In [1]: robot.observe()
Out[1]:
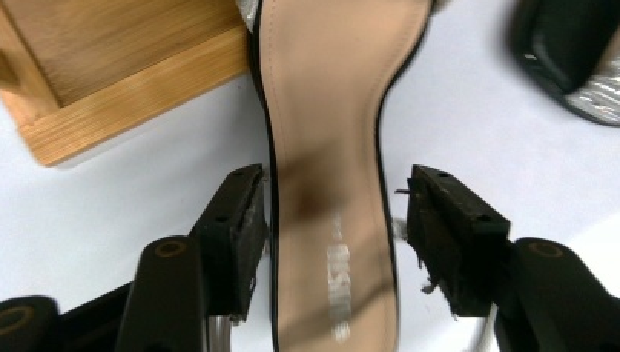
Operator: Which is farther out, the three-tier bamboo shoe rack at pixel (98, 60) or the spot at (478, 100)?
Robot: The spot at (478, 100).
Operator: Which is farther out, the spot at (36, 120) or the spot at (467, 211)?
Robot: The spot at (36, 120).
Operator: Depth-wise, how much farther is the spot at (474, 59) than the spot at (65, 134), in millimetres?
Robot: Approximately 38 mm.
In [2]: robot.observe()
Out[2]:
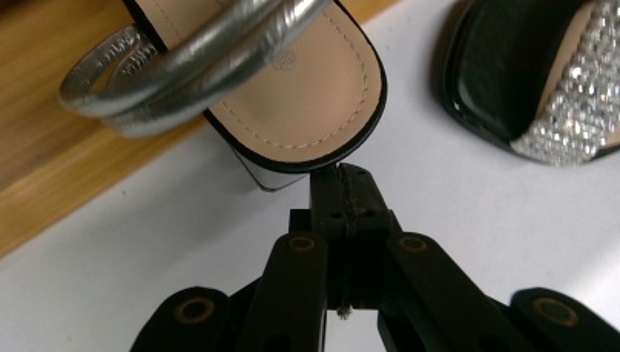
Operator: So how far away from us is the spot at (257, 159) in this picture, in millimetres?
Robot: Approximately 90 mm.
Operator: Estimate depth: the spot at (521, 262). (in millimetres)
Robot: Approximately 176 mm.
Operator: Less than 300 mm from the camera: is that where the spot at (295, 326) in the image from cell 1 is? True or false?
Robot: True.
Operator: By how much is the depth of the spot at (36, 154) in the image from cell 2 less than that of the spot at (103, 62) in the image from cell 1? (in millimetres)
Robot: 21 mm.
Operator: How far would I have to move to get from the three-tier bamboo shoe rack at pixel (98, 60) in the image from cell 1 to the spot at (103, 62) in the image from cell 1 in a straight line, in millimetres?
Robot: Approximately 2 mm.
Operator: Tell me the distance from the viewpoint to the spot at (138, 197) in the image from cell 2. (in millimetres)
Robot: Approximately 147 mm.
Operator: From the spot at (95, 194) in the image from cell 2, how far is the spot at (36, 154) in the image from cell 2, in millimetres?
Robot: Approximately 29 mm.
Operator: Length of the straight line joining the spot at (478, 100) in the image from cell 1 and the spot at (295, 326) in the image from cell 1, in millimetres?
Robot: Approximately 157 mm.
